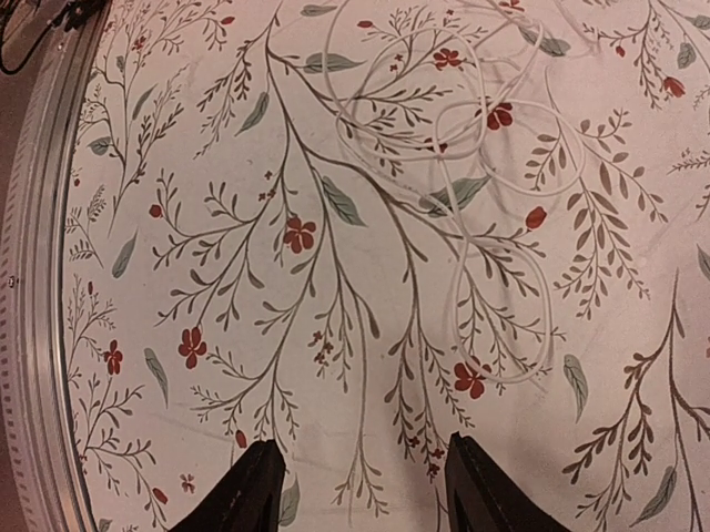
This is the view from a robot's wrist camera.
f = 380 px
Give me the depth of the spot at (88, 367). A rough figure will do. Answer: 18 cm
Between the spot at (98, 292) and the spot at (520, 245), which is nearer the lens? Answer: The spot at (520, 245)
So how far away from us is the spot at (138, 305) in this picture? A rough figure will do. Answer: 18 cm
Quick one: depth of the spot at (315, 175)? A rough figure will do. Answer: 16 cm
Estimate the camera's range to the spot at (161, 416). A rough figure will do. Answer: 16 cm
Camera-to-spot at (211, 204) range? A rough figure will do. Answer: 17 cm
